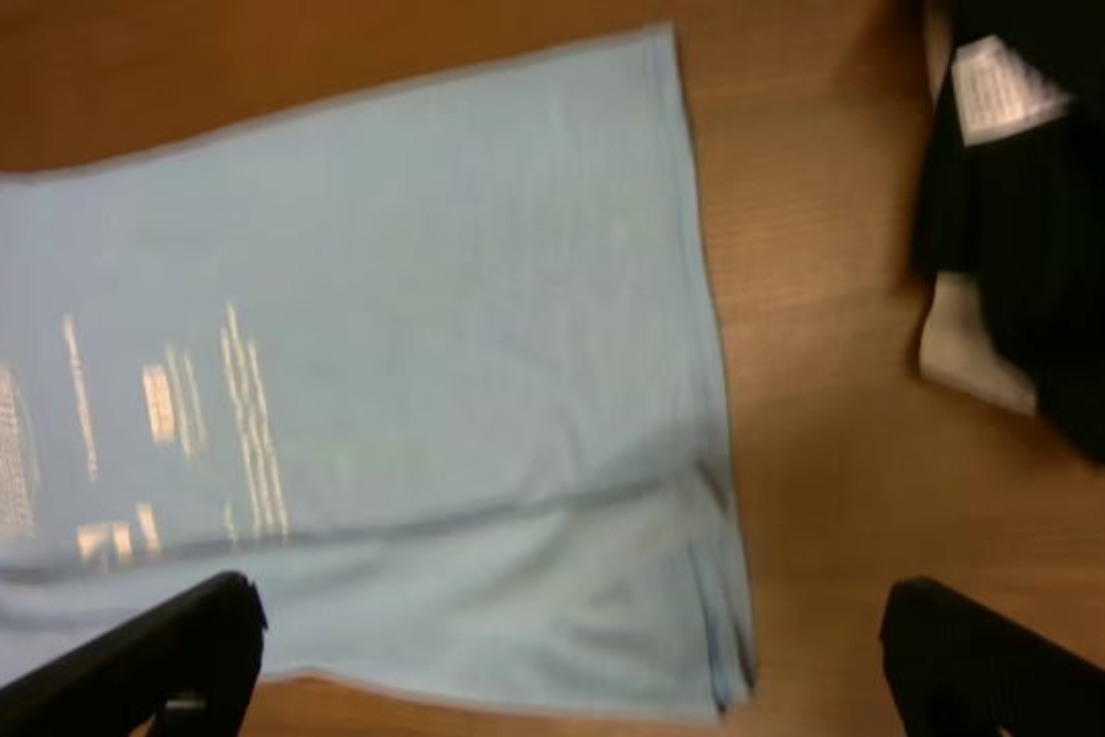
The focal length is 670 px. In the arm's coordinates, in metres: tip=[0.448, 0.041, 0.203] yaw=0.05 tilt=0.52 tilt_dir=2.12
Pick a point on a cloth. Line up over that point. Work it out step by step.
Cloth: pixel (324, 357)
Spot straight below the gripper: (697, 454)
Error right in the picture ≈ -0.197 m
Error up in the picture ≈ 0.044 m
Picture right, in the arm's axes = (cos(yaw), sin(yaw)) = (cos(0.05), sin(0.05)) = (0.999, 0.050)
Picture up, in the arm's axes = (-sin(yaw), cos(yaw)) = (-0.050, 0.999)
Move = error right · picture right + error up · picture up = -0.197 · (0.999, 0.050) + 0.044 · (-0.050, 0.999) = (-0.199, 0.034) m
Goal = tip + move = (0.448, 0.041) + (-0.199, 0.034) = (0.249, 0.075) m
Length of the move = √((-0.199)² + 0.034²) = 0.202 m
Lined up already (within 0.02 m)? 0.202 ≥ 0.02, so no
